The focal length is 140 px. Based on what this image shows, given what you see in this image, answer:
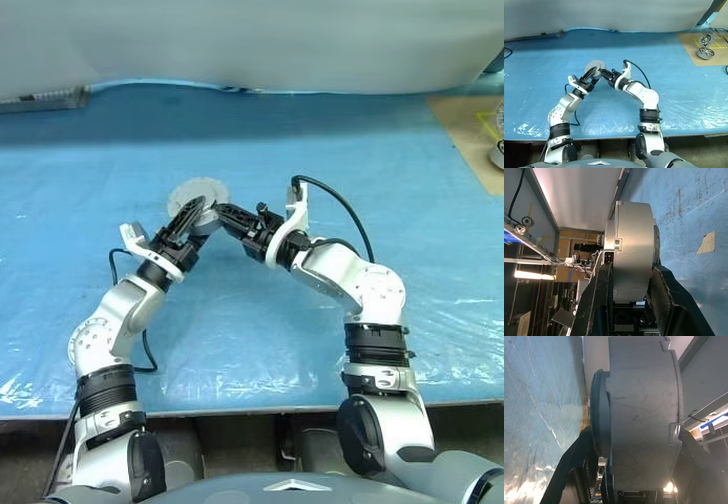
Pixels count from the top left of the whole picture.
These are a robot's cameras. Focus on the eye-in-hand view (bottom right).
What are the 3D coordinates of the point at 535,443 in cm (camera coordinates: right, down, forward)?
(-11.2, 3.2, 19.0)

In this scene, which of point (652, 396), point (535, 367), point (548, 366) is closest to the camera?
point (652, 396)

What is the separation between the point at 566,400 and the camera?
387mm

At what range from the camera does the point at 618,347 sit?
6.5 centimetres

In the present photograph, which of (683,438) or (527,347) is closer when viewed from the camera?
(683,438)

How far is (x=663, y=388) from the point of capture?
0.06m

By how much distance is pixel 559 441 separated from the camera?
12.60 inches

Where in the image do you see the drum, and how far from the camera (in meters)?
[643,416], 0.059 meters

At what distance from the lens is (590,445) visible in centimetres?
7.2

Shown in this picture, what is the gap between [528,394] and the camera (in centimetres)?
16.5

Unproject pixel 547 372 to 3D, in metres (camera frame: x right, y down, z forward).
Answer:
(-0.114, -0.080, 0.229)

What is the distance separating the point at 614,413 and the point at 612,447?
0.01m

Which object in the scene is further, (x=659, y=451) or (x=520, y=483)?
(x=520, y=483)

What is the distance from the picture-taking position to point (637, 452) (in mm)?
61

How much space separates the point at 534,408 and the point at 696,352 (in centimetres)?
39.5

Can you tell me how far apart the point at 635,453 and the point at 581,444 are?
0.093 feet

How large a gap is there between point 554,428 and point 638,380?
0.858 ft

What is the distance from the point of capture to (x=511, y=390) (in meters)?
0.13
